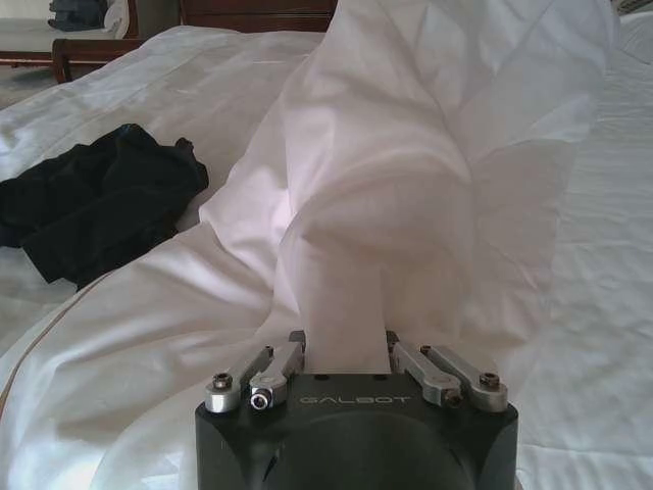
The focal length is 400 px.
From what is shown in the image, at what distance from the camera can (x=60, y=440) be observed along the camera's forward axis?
17.1cm

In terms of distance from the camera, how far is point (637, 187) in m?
0.650

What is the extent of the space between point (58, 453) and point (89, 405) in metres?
0.024

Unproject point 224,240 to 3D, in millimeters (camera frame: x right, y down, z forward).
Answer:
(-74, -6, 302)

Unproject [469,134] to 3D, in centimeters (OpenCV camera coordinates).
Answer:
(16.8, -12.9, 45.2)

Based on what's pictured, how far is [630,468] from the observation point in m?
0.303

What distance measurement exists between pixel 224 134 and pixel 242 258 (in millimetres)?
501

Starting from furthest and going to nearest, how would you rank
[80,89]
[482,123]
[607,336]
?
[80,89] > [482,123] > [607,336]

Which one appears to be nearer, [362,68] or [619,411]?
[362,68]

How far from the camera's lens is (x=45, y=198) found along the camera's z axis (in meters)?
0.519

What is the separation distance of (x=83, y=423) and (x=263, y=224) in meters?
0.167

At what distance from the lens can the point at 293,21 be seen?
2.832 meters

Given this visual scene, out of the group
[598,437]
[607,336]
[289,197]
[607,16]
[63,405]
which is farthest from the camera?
[607,16]

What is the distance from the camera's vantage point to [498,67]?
45.4 centimetres

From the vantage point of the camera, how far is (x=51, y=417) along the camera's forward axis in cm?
18.5

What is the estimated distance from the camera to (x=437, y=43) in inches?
14.25

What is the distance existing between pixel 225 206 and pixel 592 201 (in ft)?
1.904

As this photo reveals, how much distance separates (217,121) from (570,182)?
0.641 meters

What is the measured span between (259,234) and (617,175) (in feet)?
2.246

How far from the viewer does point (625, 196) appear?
627 mm

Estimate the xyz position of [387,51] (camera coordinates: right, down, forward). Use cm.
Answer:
(4.8, -14.6, 29.5)

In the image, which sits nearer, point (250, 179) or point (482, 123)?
point (250, 179)
